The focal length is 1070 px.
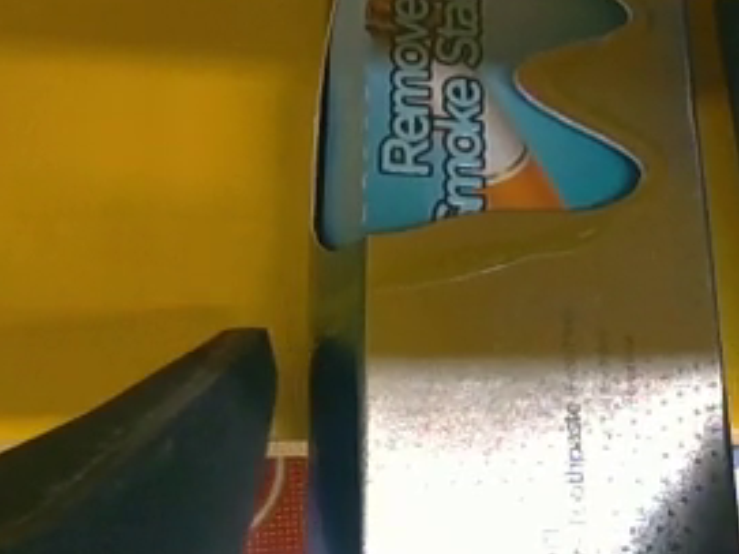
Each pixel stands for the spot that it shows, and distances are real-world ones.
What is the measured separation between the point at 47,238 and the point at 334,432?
2.54 inches

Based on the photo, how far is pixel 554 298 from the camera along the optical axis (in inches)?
4.79

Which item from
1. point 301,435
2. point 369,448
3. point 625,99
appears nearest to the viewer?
point 369,448

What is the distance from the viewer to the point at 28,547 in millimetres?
85

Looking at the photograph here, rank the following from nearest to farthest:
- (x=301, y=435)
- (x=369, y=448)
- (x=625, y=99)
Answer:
1. (x=369, y=448)
2. (x=625, y=99)
3. (x=301, y=435)

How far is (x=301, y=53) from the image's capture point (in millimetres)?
181

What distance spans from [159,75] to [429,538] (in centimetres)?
9.6

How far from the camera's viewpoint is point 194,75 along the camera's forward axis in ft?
0.581

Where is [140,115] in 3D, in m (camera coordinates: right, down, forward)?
(-0.035, -0.025, 0.173)

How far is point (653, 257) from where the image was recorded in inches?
4.94

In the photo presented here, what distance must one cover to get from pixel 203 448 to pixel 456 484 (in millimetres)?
31

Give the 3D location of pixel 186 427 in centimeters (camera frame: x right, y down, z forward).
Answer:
(-2.0, 1.6, 12.1)

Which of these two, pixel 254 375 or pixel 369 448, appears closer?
pixel 369 448

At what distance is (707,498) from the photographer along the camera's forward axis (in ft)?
0.382

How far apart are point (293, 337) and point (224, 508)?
0.037 m

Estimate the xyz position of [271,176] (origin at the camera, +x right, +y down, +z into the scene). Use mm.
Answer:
(-15, -16, 173)

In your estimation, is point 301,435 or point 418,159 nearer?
point 418,159

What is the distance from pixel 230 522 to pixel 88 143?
0.066m

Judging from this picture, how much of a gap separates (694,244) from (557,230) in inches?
0.70

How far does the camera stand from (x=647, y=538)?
11.4 centimetres

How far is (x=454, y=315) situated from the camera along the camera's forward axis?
0.119 m

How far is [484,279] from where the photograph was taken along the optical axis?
0.121 m
